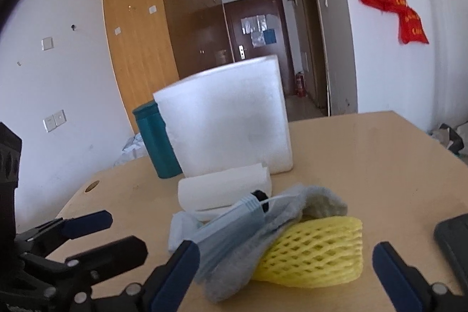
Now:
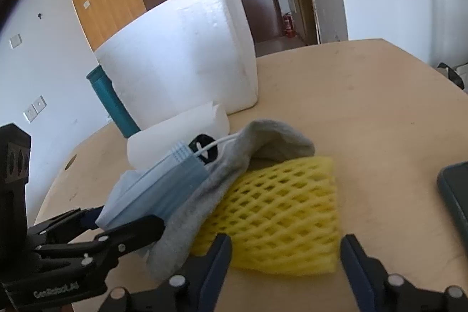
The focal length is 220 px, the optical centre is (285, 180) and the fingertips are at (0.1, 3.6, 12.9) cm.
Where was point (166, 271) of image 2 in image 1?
[231, 289]
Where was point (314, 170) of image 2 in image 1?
[351, 226]
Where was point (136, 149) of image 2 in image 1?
[187, 193]
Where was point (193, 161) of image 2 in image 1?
[259, 211]
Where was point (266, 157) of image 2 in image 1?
[308, 213]
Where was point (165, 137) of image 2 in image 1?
[218, 187]
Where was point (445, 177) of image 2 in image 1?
[440, 229]
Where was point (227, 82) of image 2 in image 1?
[273, 148]
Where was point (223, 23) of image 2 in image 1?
[277, 98]
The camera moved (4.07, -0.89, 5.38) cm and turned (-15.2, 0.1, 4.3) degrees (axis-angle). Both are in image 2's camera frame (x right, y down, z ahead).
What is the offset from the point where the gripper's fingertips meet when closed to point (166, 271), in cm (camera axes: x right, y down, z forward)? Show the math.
Match in image 1: (231, 289)
Lens distortion: too large to triangulate
Depth by eye: about 12.0 cm
Right of the camera: about -7.9 cm
Down from the camera: about 6.0 cm
Offset = (right, down, depth) - fingertips = (-7.9, 6.0, 12.0) - (0.1, 3.6, 12.9) = (-8.0, 2.4, -0.9) cm
Between the fingers? no
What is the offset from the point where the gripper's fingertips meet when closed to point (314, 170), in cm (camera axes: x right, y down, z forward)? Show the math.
Match in image 1: (351, 226)
Lens distortion: too large to triangulate
Depth by eye: about 12.2 cm
Right of the camera = (x - centre x) * depth / focal length = (314 - 285) * 12.2 / 220 = 1.6 cm
Down from the camera = (y - centre y) * depth / focal length = (170 - 180) * 12.2 / 220 = -0.6 cm
Offset = (right, down, depth) - fingertips = (1.6, -0.6, 12.2) - (0.1, 3.6, 12.9) = (1.5, -4.2, -0.7) cm
Between the fingers? no
